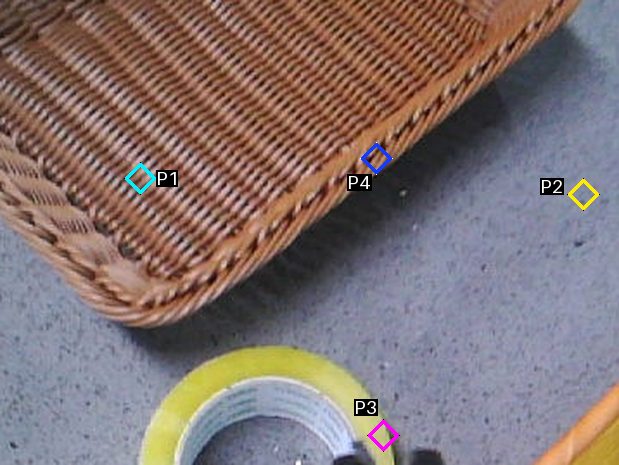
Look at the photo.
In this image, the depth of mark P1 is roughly 46.7 centimeters.
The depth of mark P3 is 37.5 centimeters.
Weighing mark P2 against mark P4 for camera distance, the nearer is mark P4.
